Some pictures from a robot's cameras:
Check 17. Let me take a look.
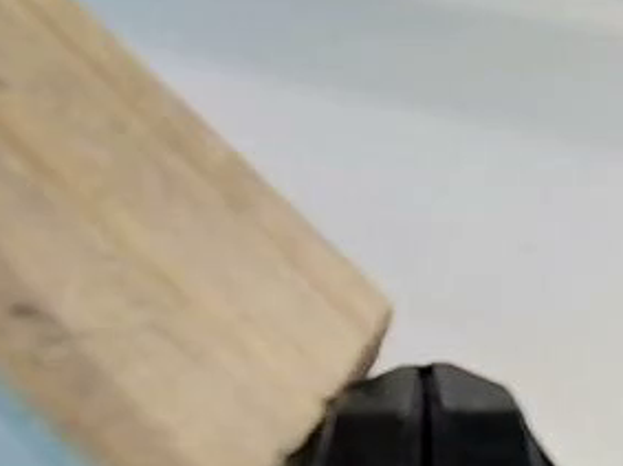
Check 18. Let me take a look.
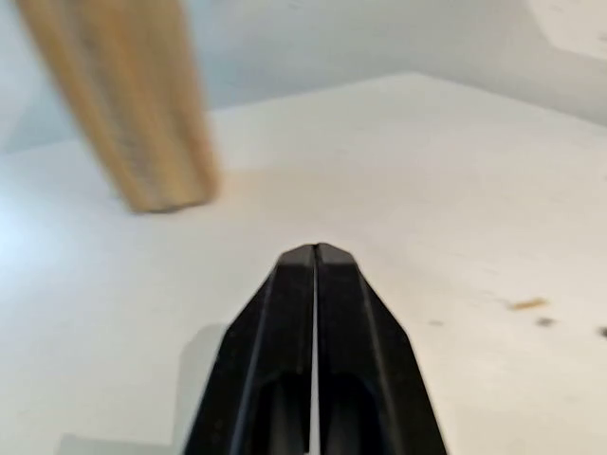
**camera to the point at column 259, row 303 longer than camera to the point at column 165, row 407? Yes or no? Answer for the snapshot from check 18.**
no

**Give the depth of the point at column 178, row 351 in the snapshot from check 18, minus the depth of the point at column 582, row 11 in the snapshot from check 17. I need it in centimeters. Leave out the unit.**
-7.3

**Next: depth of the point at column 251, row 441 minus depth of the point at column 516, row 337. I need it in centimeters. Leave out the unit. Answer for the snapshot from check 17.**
-2.1

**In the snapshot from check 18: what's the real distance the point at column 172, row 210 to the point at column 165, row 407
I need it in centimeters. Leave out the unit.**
8.6

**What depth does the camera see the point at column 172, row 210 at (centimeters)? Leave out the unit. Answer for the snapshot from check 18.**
14.2

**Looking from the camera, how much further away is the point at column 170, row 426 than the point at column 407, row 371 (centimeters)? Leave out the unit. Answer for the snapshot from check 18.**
3.9

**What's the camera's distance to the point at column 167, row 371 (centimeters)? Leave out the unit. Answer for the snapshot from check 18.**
10.4

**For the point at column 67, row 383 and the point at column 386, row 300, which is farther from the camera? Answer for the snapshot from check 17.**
point at column 386, row 300

